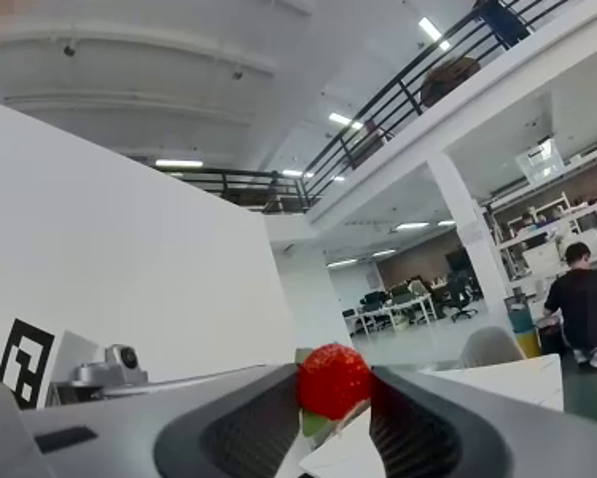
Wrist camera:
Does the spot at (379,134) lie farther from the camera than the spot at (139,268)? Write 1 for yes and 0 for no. 1
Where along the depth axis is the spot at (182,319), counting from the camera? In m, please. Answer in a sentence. The z-distance from the camera to the spot at (182,319) is 1.27 meters.
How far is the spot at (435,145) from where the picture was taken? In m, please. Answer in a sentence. The distance from the camera to the spot at (435,145) is 2.36 meters.
